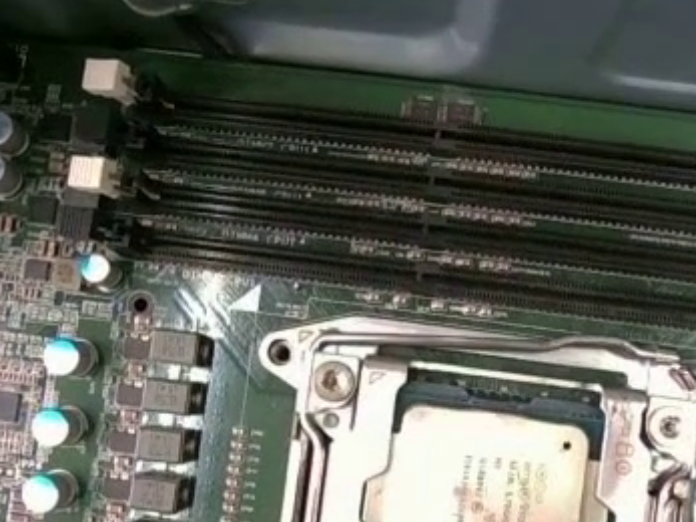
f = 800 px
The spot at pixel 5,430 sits 17.5 centimeters from the camera.
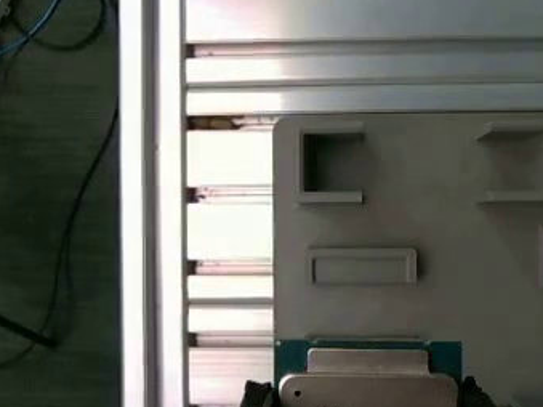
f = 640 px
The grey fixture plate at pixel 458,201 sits 32.9 centimeters from the camera.
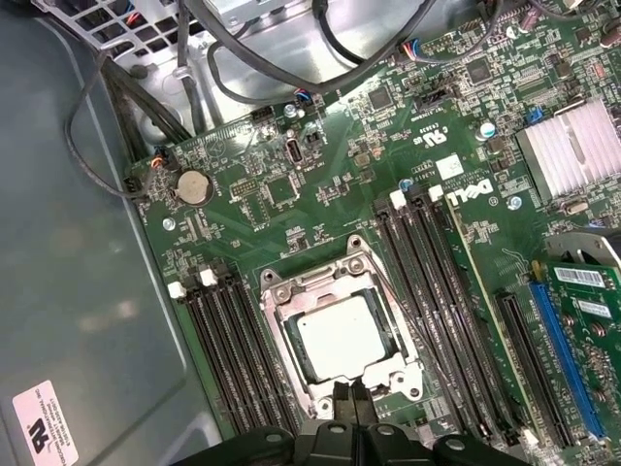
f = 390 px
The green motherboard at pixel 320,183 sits 23.1 centimeters from the camera.
